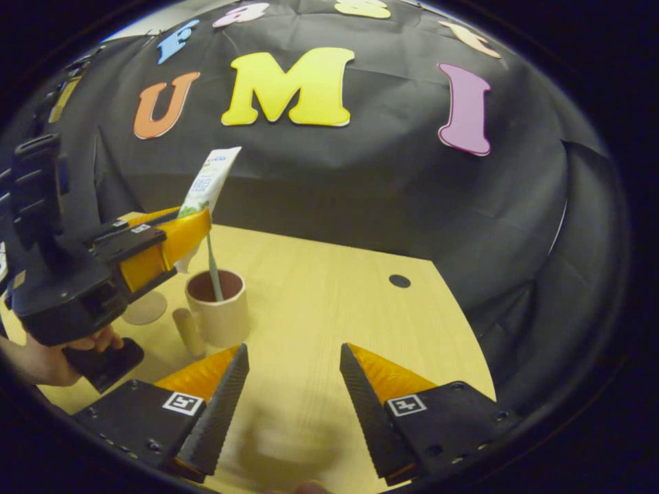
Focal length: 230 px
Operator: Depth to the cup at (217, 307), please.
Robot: About 20.9 cm.
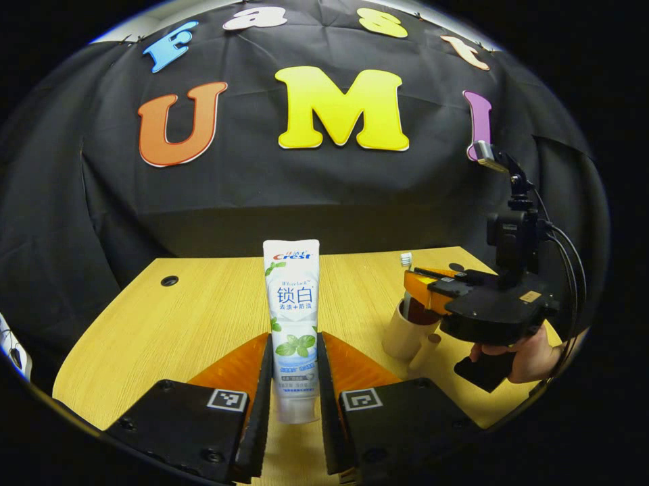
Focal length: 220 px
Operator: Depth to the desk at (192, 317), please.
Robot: About 35.2 cm.
